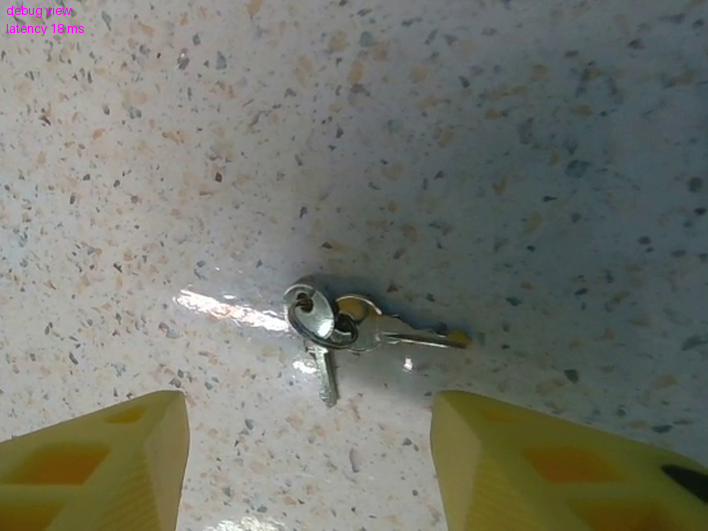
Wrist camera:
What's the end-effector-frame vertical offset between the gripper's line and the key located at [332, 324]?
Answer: 0.4 cm up
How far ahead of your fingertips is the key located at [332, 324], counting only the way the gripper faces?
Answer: 2.3 cm
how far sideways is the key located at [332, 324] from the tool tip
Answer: 0.5 cm to the right
